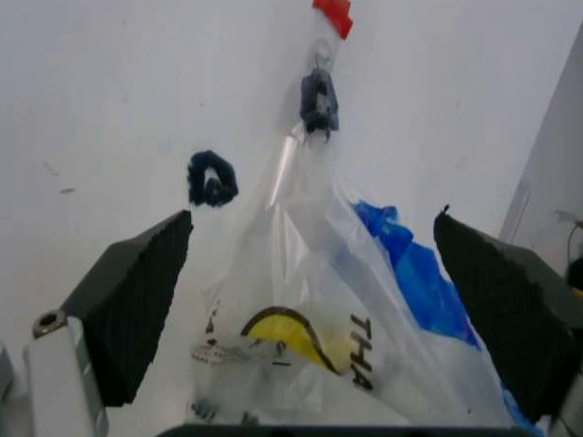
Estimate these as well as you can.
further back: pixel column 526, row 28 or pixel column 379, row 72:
Pixel column 526, row 28.
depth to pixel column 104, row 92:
296 mm.
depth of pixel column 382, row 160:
470 mm.
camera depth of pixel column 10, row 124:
270 mm.
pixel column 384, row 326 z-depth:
256 mm.
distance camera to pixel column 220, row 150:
359 mm.
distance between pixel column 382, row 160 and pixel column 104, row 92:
366 mm.
